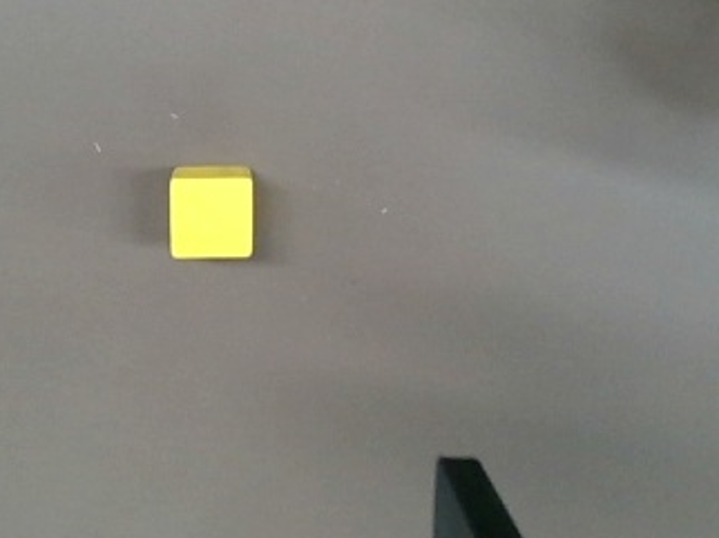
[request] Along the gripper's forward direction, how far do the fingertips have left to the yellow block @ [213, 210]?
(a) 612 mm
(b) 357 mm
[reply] b
